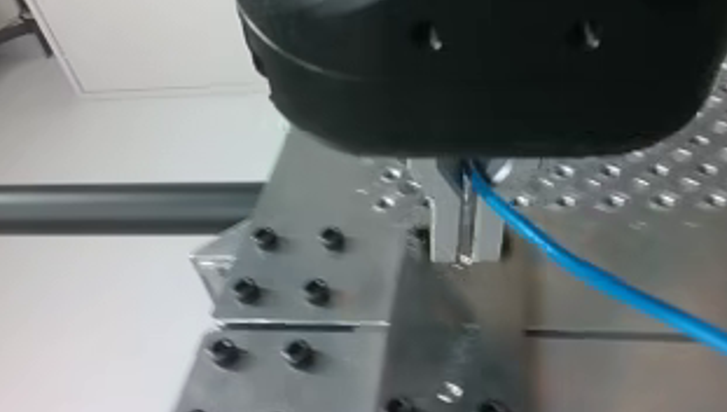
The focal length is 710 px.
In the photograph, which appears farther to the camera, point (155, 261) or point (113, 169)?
point (113, 169)

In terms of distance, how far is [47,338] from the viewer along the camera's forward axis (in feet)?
4.148

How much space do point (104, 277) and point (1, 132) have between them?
628 mm

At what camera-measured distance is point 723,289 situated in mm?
253

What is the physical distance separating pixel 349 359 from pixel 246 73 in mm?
1472

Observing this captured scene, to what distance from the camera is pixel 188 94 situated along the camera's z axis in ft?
5.695

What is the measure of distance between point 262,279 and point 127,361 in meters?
0.981

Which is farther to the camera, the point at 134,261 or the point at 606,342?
the point at 134,261

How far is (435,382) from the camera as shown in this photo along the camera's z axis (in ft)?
0.793

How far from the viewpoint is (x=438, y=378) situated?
0.243 metres

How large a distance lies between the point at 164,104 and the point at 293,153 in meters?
1.442

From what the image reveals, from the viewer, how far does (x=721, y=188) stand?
11.43 inches

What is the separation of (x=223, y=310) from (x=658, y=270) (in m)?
0.172

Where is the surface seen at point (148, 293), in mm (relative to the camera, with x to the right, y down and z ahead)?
(-380, 156, 1293)

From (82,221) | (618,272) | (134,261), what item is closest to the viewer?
(618,272)

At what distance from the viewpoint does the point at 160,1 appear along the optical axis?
5.159ft

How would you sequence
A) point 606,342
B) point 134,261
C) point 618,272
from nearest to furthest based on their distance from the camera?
point 606,342 → point 618,272 → point 134,261

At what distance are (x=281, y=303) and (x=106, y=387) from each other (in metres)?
0.983

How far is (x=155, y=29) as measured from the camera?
1.624m

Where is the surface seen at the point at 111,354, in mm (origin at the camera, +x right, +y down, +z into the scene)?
(-415, 245, 1210)

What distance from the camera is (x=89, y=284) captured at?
134.0 cm

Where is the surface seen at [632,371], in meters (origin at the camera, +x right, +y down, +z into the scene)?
(0.091, 0.056, 0.236)

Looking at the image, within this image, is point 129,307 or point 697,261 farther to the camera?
point 129,307
